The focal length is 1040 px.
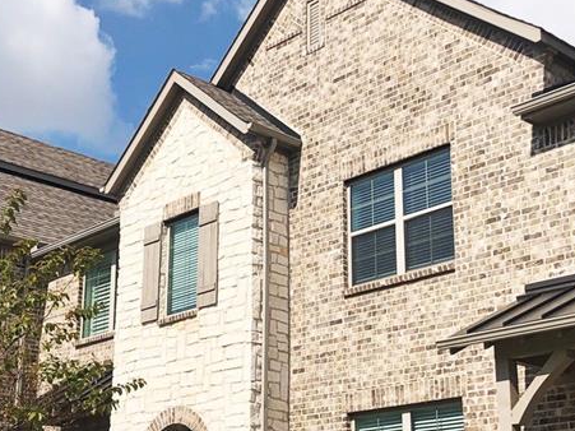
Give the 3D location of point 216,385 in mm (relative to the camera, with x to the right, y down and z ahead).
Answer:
(-1082, 2578, 15685)

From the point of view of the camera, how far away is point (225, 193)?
16708 mm

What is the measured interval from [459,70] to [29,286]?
7793 mm

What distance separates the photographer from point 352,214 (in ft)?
51.6

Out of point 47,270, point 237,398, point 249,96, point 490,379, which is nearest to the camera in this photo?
point 47,270

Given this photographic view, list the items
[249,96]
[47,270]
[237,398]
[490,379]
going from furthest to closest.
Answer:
1. [249,96]
2. [237,398]
3. [490,379]
4. [47,270]

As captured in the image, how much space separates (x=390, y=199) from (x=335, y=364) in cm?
252

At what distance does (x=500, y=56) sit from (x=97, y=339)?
31.1 ft

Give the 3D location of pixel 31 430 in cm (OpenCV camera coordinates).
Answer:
(-221, 185, 889)

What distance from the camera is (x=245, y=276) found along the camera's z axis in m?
15.8

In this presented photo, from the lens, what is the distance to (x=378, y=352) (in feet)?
47.7

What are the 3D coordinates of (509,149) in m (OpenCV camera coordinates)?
(2.90, -0.85, 13.77)

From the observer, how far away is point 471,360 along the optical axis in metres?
13.2

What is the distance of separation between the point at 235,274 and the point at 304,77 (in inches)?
138

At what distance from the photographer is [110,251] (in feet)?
66.4

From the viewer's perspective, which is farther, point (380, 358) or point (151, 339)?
point (151, 339)

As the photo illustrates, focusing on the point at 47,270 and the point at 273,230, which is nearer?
the point at 47,270

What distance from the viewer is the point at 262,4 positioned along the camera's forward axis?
58.5 ft

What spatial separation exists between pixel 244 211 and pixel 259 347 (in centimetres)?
220

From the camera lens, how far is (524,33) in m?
13.8

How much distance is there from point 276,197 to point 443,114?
10.2 feet

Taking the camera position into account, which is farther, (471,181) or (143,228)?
(143,228)

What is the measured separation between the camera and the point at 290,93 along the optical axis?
1725cm
